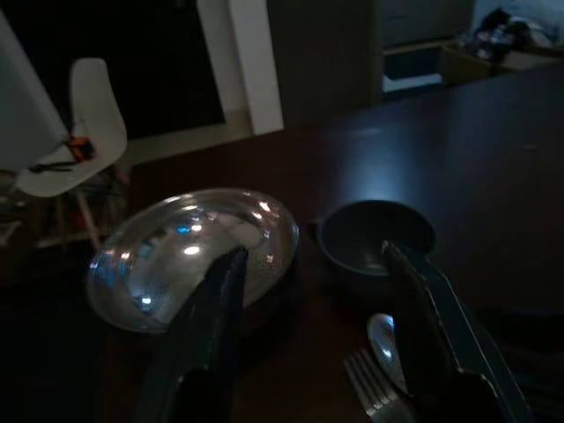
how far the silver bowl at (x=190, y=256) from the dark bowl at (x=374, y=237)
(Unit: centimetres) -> 17.7
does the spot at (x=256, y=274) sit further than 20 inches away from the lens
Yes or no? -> no
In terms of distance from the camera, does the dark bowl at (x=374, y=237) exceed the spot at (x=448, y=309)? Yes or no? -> yes
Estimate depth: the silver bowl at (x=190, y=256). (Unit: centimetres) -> 34.5
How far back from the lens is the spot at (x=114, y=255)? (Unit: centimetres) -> 32.1
